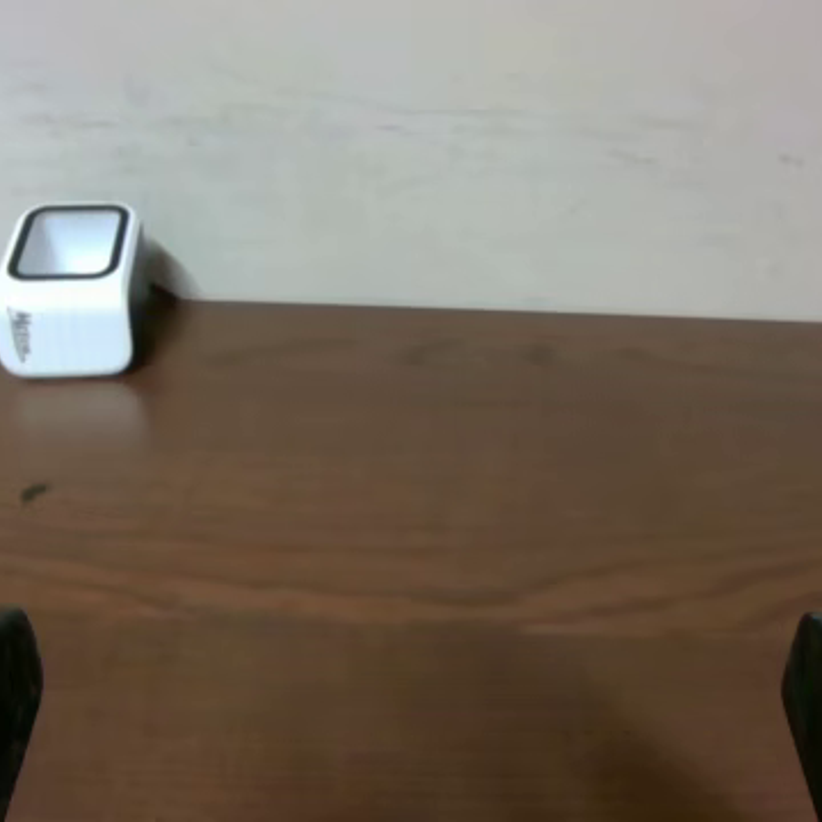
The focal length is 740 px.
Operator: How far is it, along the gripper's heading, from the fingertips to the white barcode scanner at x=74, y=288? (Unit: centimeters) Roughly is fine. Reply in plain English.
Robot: That'd be 39 centimeters.
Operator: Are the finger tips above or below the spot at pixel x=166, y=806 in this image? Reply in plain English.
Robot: The finger tips appear above the spot at pixel x=166, y=806 in the image.
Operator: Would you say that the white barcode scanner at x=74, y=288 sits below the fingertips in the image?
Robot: No.
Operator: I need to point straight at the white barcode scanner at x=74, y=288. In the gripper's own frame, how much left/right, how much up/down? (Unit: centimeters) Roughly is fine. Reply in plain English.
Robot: The gripper should go 21 centimeters left and 6 centimeters down.
